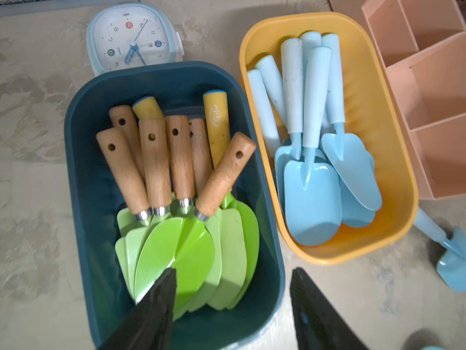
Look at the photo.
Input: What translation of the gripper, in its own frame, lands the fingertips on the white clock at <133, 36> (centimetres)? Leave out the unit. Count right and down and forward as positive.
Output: [-11.1, -10.0, 19.3]
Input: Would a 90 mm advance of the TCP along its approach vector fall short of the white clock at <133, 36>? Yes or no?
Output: yes
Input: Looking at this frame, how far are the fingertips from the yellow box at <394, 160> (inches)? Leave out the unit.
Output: 9.3
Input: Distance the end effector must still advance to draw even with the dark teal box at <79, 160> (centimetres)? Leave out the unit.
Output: 9.5
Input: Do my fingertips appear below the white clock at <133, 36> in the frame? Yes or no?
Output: yes
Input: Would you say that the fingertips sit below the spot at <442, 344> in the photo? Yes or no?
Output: no
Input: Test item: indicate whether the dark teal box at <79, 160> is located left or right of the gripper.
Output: left
